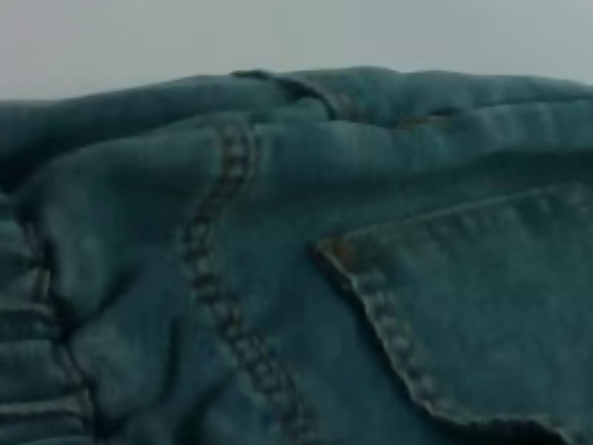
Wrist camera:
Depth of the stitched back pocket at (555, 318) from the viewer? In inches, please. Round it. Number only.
14

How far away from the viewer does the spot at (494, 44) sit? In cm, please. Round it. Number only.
45

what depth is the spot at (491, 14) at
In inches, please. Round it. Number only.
18

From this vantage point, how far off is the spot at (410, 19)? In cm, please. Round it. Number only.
44

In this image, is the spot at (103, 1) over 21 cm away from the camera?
Yes

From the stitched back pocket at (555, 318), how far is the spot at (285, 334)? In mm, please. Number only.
84

